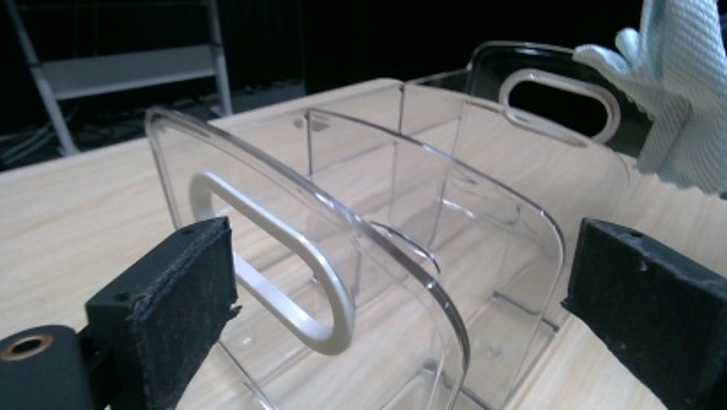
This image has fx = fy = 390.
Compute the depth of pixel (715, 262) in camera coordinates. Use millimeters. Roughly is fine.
Pixel (715, 262) is at a depth of 315 millimetres.
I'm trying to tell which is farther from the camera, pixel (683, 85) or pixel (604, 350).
Checking pixel (683, 85) against pixel (604, 350), the farther from the camera turns out to be pixel (604, 350).
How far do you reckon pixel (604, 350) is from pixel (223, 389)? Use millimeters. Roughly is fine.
Between pixel (604, 350) and pixel (223, 389), the distance is 228 millimetres.
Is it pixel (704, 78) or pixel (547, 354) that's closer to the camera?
When pixel (704, 78) and pixel (547, 354) are compared by distance to the camera, the closer is pixel (704, 78).
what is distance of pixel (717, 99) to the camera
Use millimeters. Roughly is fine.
From the lens, pixel (717, 99) is about 194 millimetres away.
